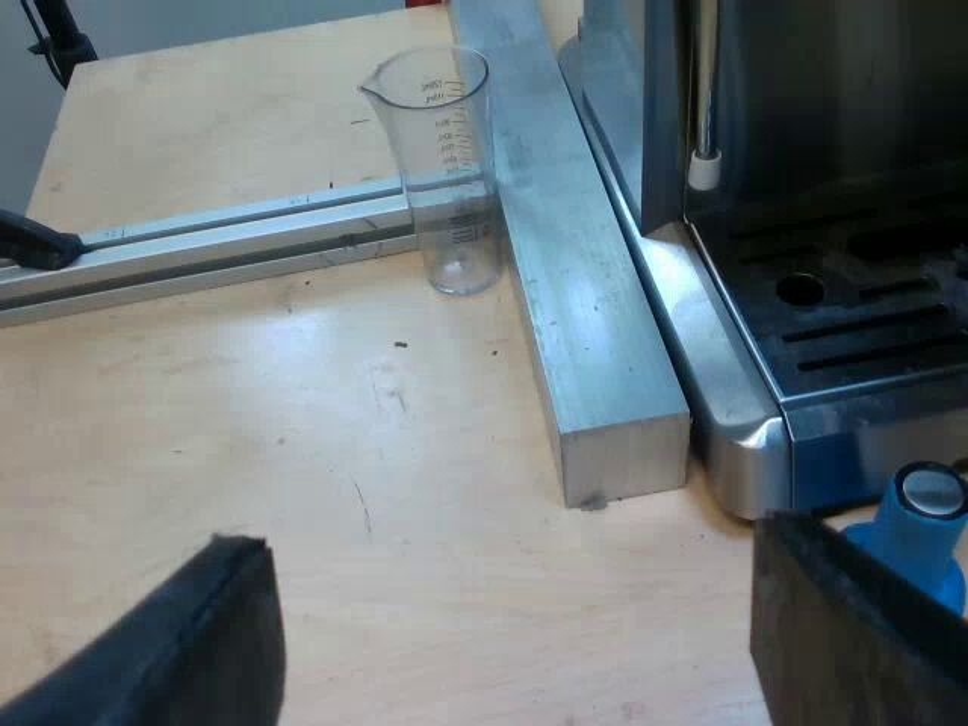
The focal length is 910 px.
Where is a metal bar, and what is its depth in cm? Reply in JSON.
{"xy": [616, 415], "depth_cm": 35.0}
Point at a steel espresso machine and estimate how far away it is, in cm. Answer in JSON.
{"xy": [778, 142], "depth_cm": 39.1}
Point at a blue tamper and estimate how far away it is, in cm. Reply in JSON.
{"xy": [912, 536], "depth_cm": 29.5}
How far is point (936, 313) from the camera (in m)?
0.359
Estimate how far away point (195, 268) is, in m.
0.498
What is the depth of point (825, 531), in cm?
10.9
